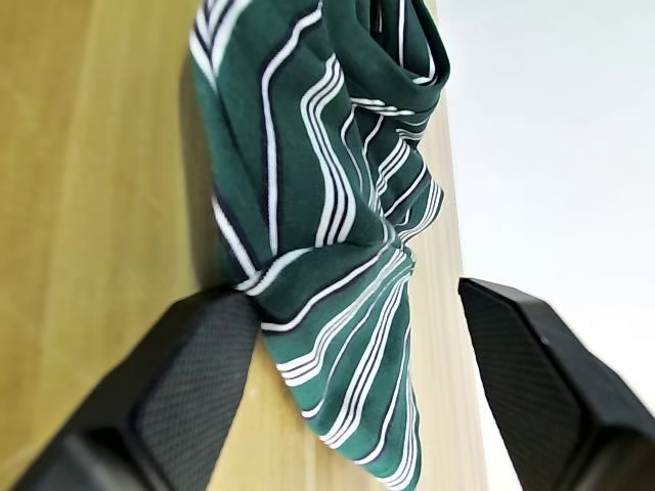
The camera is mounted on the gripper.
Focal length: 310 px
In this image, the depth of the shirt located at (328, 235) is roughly 0.10 m.
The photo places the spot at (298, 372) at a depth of 0.10 m.
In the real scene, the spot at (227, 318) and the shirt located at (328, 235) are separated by 0.04 m, point to point.
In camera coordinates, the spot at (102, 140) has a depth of 0.08 m.
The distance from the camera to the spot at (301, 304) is 0.09 m.
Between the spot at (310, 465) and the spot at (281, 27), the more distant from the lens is the spot at (310, 465).
